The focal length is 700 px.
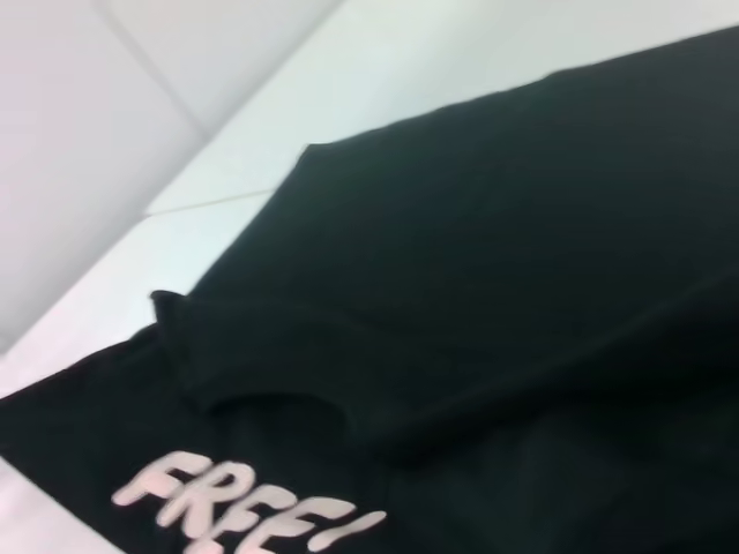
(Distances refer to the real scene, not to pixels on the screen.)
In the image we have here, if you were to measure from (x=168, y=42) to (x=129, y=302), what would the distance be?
0.464 meters

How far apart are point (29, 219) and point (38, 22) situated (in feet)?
0.804

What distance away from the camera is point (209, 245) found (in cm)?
70.3

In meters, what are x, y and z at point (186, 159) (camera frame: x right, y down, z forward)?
(-0.277, -0.175, 1.024)

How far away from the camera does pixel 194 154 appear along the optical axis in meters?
1.033

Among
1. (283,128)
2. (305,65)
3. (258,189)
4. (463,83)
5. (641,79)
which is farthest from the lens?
(305,65)

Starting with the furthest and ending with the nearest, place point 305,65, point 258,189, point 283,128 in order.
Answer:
point 305,65 > point 283,128 > point 258,189

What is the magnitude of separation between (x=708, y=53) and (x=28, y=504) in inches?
21.81

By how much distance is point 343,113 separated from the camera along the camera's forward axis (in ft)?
2.553

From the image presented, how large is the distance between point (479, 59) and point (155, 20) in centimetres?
53.1

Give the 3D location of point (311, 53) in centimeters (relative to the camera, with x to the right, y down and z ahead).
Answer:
(-9.9, -34.5, 107.4)

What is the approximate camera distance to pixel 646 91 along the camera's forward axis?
446mm

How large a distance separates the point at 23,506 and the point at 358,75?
1.918 feet

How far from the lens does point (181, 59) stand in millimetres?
1011

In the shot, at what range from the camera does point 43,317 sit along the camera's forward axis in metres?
0.828

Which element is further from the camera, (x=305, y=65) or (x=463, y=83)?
(x=305, y=65)

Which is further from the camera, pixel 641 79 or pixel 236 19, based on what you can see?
pixel 236 19

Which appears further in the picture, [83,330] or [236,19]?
[236,19]

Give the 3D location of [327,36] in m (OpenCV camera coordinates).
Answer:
(-0.076, -0.380, 1.098)

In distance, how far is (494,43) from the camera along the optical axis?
2.236ft

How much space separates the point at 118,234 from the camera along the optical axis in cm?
96.0

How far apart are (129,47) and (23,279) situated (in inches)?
13.41

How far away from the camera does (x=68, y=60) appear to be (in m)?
0.904
